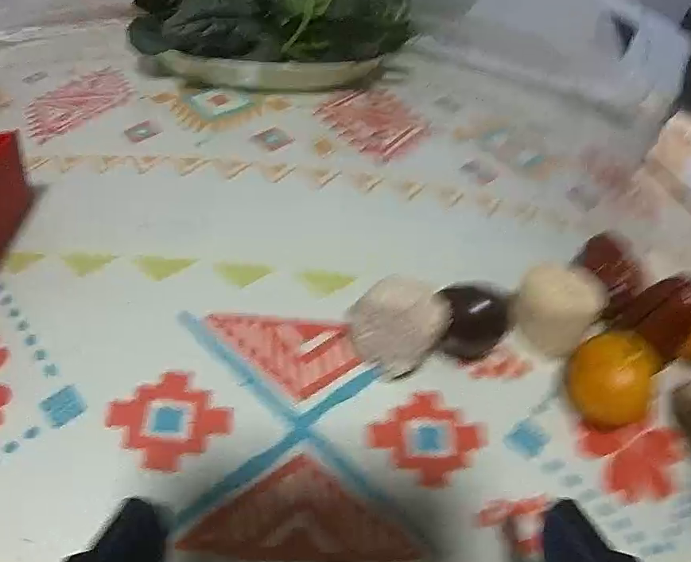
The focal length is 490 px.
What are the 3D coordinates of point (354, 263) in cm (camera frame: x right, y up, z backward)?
(0.3, 0.7, -19.2)

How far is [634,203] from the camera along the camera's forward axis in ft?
0.973

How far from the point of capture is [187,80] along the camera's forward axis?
290 millimetres

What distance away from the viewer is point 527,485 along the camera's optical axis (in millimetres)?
136

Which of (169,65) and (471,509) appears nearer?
(471,509)

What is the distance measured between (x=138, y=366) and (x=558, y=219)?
0.220m

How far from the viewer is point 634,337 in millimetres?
166

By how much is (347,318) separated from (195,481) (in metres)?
0.077

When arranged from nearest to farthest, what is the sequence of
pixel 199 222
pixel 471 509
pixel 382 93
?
pixel 471 509 < pixel 199 222 < pixel 382 93

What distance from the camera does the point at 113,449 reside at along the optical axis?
4.76 inches

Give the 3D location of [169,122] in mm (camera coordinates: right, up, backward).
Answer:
(-95, 89, -247)

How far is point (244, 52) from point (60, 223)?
156 millimetres

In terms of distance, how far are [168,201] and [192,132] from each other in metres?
0.062

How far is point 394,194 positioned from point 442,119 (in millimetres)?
108

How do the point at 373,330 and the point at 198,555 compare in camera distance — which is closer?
the point at 198,555

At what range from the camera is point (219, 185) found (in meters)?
0.213

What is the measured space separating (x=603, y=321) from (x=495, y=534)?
0.358ft

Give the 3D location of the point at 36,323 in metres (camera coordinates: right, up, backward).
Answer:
(-0.107, -0.010, -0.145)

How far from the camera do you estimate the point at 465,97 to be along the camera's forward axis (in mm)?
348

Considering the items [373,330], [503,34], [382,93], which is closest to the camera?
[373,330]

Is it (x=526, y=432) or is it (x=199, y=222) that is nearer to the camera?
(x=526, y=432)

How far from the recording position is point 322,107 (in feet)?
0.936

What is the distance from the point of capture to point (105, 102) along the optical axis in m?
0.259
